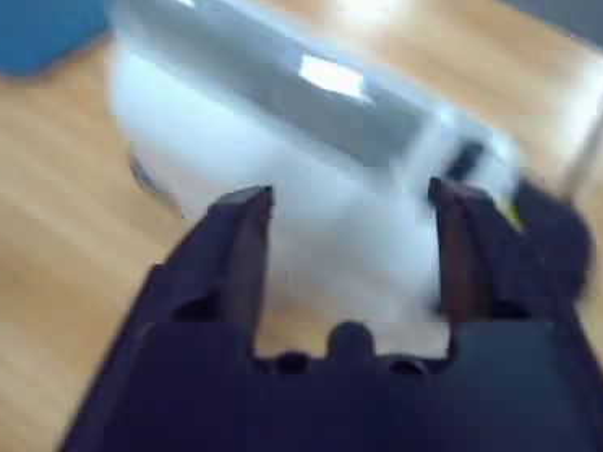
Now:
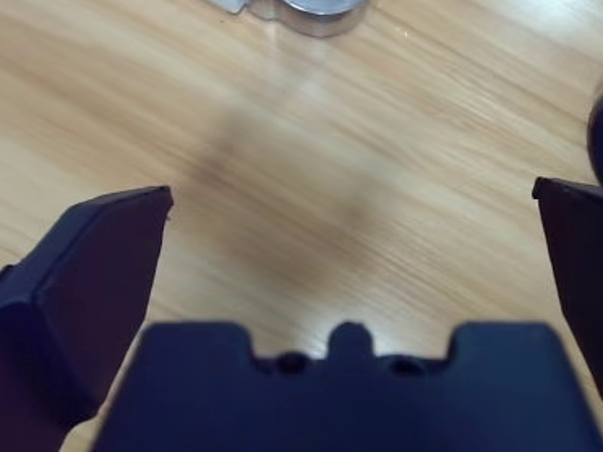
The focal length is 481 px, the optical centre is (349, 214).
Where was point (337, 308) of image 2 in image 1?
out of view
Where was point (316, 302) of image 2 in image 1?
out of view
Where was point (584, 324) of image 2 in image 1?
on the gripper
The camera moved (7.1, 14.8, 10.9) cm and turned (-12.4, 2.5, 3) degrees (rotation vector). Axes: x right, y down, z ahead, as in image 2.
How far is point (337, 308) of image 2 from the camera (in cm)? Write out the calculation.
Same point in image 1: out of view, so can't triangulate
Estimated depth ≈ 27.2 cm
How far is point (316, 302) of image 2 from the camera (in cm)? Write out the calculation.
Same point in image 1: out of view, so can't triangulate
Estimated depth ≈ 27.2 cm
